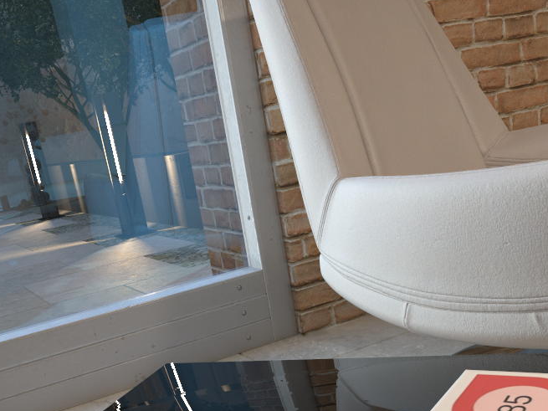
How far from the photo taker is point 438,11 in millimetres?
2394

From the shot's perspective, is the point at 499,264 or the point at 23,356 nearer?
the point at 499,264

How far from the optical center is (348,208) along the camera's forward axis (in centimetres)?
144

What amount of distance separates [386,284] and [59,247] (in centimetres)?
100

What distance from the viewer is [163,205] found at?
209cm

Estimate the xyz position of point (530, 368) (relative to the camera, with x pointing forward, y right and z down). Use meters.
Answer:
(0.79, 0.29, 0.18)

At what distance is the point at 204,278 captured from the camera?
2.15 meters

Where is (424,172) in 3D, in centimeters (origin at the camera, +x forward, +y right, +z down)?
(176, 35, -7)

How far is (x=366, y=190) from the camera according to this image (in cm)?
138

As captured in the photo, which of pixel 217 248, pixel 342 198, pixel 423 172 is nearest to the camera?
pixel 342 198

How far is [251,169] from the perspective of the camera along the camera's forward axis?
84.4 inches

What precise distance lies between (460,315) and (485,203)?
0.18m

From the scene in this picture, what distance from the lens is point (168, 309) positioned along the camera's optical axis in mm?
2031

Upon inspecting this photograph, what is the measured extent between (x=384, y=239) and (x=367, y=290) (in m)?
0.12

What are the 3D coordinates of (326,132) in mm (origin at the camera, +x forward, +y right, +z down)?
(1555, 106, -141)

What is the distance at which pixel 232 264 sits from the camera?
86.3 inches

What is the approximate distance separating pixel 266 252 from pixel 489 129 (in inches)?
27.2

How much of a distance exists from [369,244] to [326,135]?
0.95 feet

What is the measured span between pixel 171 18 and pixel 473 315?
1289mm

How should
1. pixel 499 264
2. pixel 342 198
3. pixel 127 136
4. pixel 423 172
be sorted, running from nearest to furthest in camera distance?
pixel 499 264
pixel 342 198
pixel 423 172
pixel 127 136

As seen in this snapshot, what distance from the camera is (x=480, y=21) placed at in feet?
8.12

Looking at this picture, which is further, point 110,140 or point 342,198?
point 110,140

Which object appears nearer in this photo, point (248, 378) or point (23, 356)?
point (248, 378)
